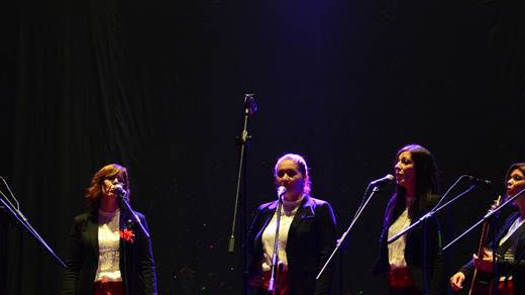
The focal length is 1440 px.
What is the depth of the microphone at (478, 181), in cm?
720.0
